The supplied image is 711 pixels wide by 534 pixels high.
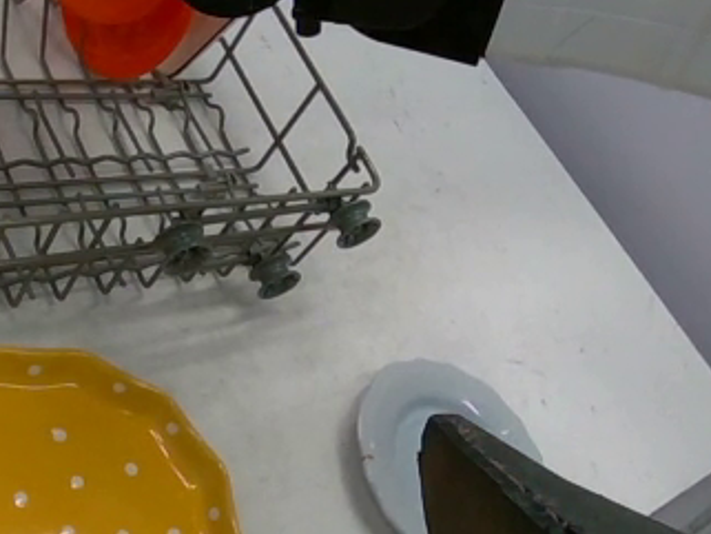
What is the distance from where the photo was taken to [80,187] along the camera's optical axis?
533 millimetres

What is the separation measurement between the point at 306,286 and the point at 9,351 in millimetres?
230

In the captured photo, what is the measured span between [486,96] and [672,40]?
57.4cm

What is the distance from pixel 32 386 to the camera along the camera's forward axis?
0.43 meters

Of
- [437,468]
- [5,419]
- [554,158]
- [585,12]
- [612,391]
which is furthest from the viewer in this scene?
[554,158]

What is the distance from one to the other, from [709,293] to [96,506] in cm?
64.9

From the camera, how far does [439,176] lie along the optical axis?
0.77m

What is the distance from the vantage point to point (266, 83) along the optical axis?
705 mm

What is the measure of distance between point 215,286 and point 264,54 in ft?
0.83

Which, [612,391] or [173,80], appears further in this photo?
[612,391]

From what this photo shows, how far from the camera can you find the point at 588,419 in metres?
0.69

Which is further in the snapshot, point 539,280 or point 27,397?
point 539,280

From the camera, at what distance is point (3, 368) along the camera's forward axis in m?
0.42

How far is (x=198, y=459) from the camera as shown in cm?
45.2

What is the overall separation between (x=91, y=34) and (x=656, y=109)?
55.0 centimetres

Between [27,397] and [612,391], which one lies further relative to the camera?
[612,391]

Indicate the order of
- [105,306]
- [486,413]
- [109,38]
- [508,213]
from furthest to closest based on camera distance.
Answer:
[508,213] → [486,413] → [109,38] → [105,306]

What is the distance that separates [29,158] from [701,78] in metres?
0.37

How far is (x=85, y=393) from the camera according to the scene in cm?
44.5

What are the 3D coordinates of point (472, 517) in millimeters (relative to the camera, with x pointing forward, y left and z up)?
(121, -16, -35)

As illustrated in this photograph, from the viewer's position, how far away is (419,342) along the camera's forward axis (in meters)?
0.63

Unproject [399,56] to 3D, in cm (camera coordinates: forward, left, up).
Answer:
(84.0, -3.8, 19.4)

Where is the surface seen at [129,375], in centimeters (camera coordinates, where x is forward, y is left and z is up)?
(45.2, 12.1, -5.8)
